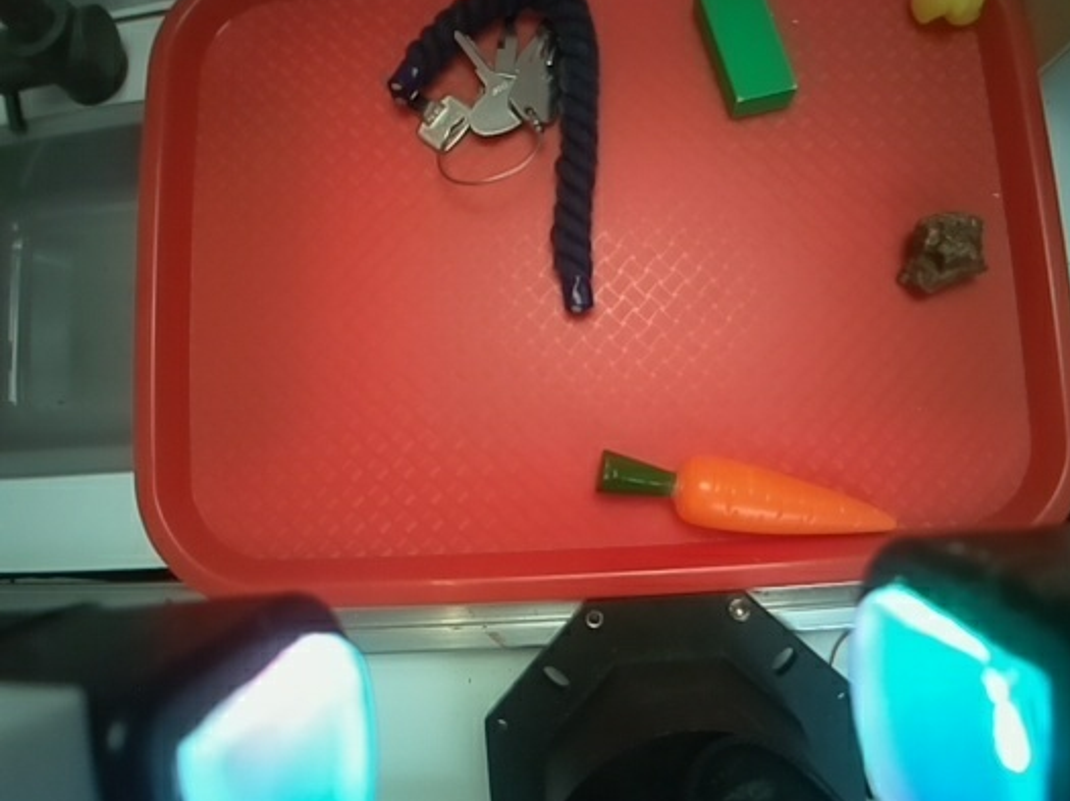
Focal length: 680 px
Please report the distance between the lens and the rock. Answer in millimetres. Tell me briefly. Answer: Looks like 295mm.
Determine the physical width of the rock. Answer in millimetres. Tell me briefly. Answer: I'd put it at 35mm.
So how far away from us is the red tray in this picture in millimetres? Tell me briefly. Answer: 291mm or so.
